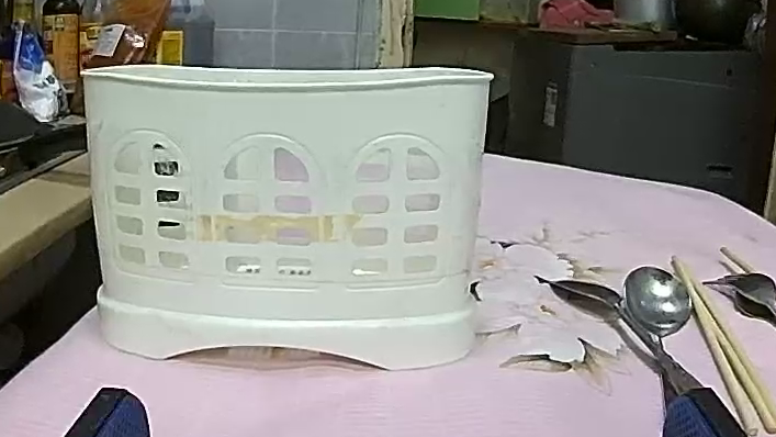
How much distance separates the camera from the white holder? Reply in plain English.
The white holder sits about 27.7 cm away.

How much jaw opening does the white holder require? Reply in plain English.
roughly 11.8 cm

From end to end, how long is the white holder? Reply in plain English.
About 17.7 cm, I think.

